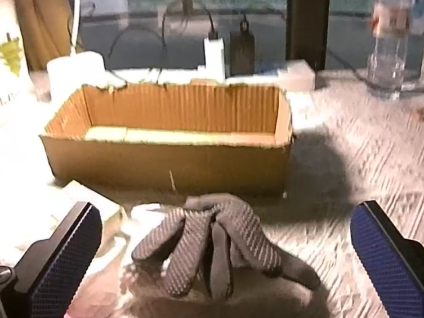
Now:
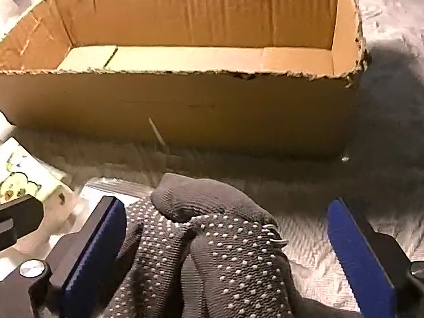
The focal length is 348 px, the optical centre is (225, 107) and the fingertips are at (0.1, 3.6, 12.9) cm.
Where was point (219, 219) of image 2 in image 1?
[229, 205]
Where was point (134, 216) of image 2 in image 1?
[178, 215]
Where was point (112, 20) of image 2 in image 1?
[126, 109]
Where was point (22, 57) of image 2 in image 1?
[63, 128]
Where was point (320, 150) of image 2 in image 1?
[269, 189]
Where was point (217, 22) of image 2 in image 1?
[200, 115]
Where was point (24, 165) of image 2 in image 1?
[89, 197]
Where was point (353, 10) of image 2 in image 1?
[288, 110]
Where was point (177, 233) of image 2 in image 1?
[206, 217]
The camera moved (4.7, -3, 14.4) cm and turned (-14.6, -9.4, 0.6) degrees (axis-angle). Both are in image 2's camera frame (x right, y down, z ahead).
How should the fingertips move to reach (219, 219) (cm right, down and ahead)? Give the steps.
Same point in image 1: (229, 205)
Lens distortion: small
Without the rotation = (229, 205) rotated by (14.6, 9.4, -0.6) degrees = (286, 114)
Disparity in y = 114 - 219 = -105 px
Pixels from centre = 114 - 107 = 7 px
Depth = (focal length · move down - pixels from centre · move ahead) / disparity = (348 · (-3) - 7 · 14.4) / (-105) = (-1044 - 100.8) / (-105) = -1144.8 / (-105) = 10.9 cm
Right of the camera ≈ -0.2 cm
Down from the camera ≈ 3.7 cm
From the fingertips = (right, down, depth) - fingertips = (-0.2, 3.7, 10.9) - (0.1, 3.6, 12.9) = (-0.3, 0.1, -2.0) cm
Would closing now pinch that exact spot? yes
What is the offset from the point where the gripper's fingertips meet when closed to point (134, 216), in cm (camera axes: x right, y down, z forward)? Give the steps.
Same point in image 1: (178, 215)
Lens distortion: small
Without the rotation = (178, 215) rotated by (14.6, 9.4, -0.6) degrees = (237, 123)
Disparity in x = 237 - 134 = 103 px
Pixels from centre = 237 - 225 = 12 px
Depth = (focal length · move right - pixels from centre · move ahead) / disparity = (348 · 4.7 - 12 · 14.4) / 103 = (1635.6 - 172.8) / 103 = 1462.8 / 103 = 14.2 cm
Right of the camera ≈ -4.0 cm
Down from the camera ≈ 4.8 cm
From the fingertips = (right, down, depth) - fingertips = (-4.0, 4.8, 14.2) - (0.1, 3.6, 12.9) = (-4.1, 1.2, 1.3) cm
Would closing now pinch that exact spot? maybe
